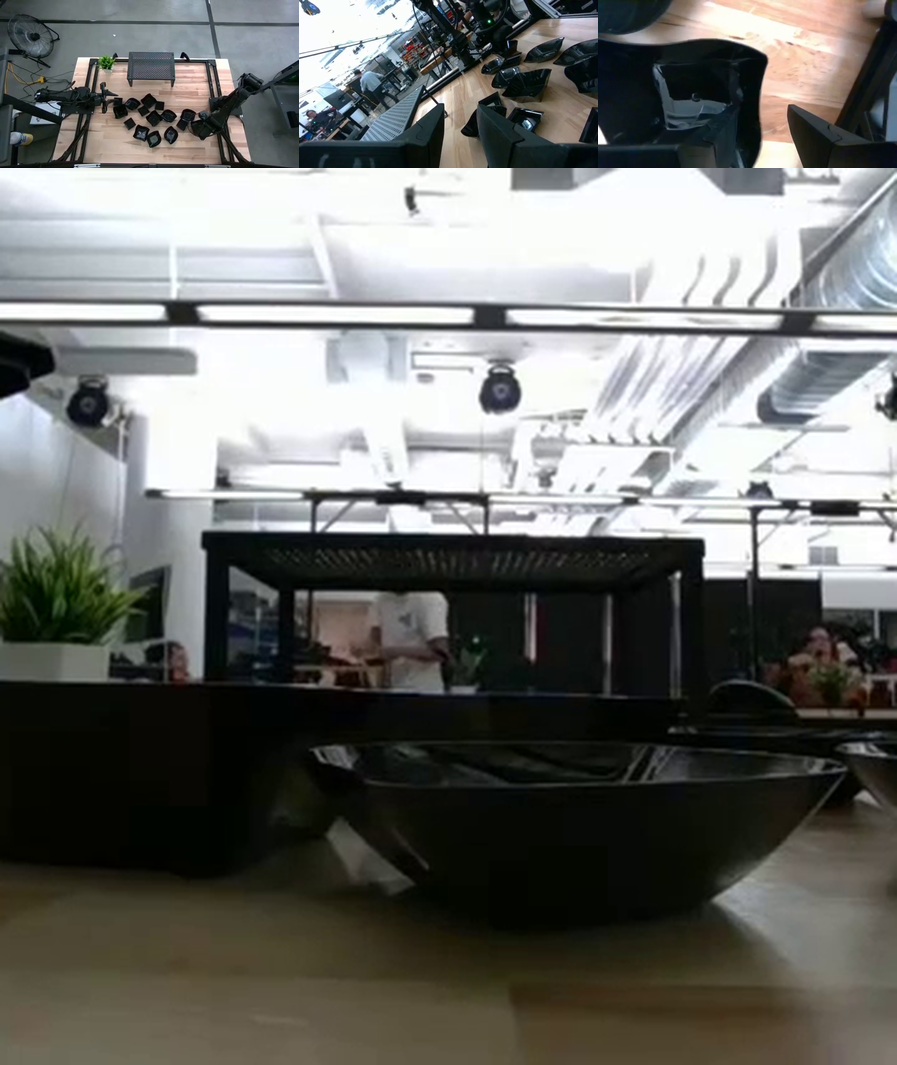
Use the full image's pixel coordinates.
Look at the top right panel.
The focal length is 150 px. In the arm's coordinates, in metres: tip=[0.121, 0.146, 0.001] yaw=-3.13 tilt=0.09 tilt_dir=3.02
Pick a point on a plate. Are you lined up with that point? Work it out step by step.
Plate: pixel (705, 93)
Where the gripper would land: (761, 99)
Gap right in the image ~ -0.043 m
Gap up in the image ~ 0.009 m
Image right, in the arm's axes = (cos(yaw), sin(yaw)) = (cos(-3.13), sin(-3.13)) = (-1.000, -0.012)
Image up, in the arm's axes = (-sin(yaw), cos(yaw)) = (0.012, -1.000)
Move = gap right * image right + gap up * image up = -0.043 * (-1.000, -0.012) + 0.009 * (0.012, -1.000) = (0.043, -0.008) m
Goal = tip + move = (0.121, 0.146) + (0.043, -0.008) = (0.164, 0.138) m
Length of the move = sqrt(0.043**2 + (-0.008)**2) = 0.044 m
Lined up (within 0.02 m)? 0.044 >= 0.02, so no
